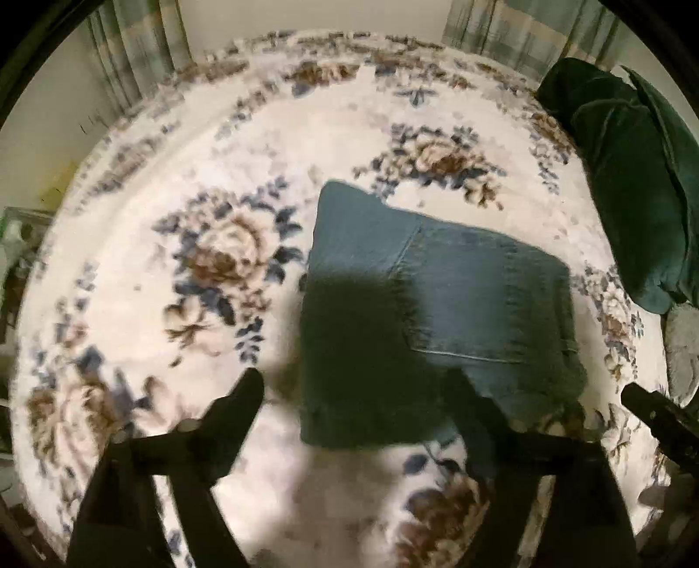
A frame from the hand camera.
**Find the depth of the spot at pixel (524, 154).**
I'd estimate 0.447m.

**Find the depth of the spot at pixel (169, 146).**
I'd estimate 0.399m.

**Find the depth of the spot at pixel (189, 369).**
I'd estimate 0.256m.

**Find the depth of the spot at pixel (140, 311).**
I'd estimate 0.274m.

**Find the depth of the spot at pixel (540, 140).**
I'd estimate 0.481m.

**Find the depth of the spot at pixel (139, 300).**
I'd estimate 0.279m.

